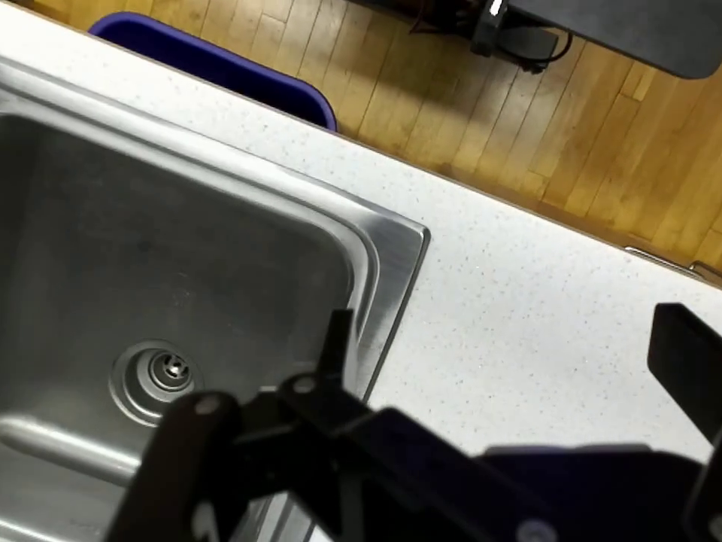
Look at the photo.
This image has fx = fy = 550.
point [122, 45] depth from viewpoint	864 millimeters
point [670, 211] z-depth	1260 millimeters
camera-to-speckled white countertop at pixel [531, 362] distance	506 millimeters
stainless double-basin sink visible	Y
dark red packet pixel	Not in frame
